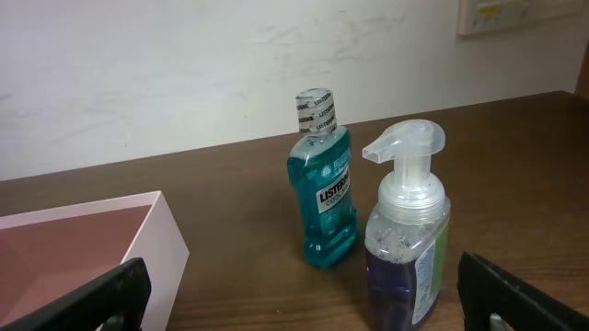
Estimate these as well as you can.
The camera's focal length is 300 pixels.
**Estimate, in the real 3D scene, the distance from the spot at pixel (470, 145) to the spot at pixel (21, 228). I need it in metres. Tell me briefly.**
My estimate is 0.610 m.

**Does the spot at pixel (21, 228) appear deeper in the image than the spot at pixel (470, 145)?**
No.

**Distance from camera: which is greater, the spot at pixel (421, 106) or the spot at pixel (381, 244)? Tell me briefly.**
The farther one is the spot at pixel (421, 106).

**What's the straight distance from the spot at pixel (381, 244) over to the spot at pixel (554, 65) in metres? Tell me briefly.**
About 0.657 m, straight-line.

**Could you estimate how far the spot at pixel (149, 229) is from the camera in metres? Tell me briefly.**
It's about 0.284 m away.

**How far apart are the spot at pixel (421, 106) and the spot at pixel (521, 77) in real space, point to point in metres? Tell me briefly.**
It's about 0.204 m.

